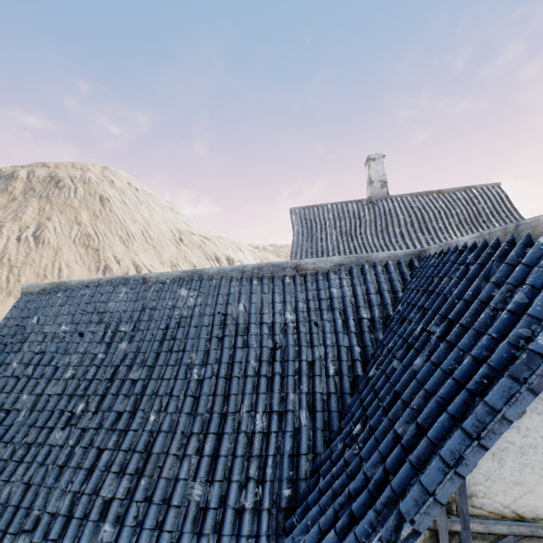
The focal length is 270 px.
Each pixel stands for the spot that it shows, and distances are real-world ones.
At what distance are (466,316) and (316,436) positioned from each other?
207cm

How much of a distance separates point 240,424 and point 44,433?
2.69 meters

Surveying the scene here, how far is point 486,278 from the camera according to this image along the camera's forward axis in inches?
90.5

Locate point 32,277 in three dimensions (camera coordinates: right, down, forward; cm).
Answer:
(-4060, 108, 4616)

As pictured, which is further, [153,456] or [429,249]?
[429,249]

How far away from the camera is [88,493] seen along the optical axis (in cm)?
305

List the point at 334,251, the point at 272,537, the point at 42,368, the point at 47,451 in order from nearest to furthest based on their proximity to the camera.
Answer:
the point at 272,537 < the point at 47,451 < the point at 42,368 < the point at 334,251

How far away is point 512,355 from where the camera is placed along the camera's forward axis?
5.26 ft

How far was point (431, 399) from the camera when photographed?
6.54 feet

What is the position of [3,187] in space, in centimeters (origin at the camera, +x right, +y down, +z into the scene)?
(-6618, -2087, 6712)

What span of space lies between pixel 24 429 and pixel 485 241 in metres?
6.08

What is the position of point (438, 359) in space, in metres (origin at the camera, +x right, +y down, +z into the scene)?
(1.34, 0.71, 2.19)

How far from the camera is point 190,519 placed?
273 cm

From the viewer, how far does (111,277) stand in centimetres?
529

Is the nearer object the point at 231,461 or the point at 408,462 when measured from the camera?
the point at 408,462

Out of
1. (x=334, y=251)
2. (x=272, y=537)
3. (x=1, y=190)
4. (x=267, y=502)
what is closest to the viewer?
(x=272, y=537)

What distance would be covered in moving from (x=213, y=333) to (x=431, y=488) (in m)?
3.19

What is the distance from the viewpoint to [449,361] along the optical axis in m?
2.02

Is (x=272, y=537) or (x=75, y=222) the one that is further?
(x=75, y=222)

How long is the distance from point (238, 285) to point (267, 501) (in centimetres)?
292

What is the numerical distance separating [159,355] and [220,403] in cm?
130

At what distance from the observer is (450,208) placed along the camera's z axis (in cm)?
1277

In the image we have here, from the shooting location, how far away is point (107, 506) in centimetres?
296
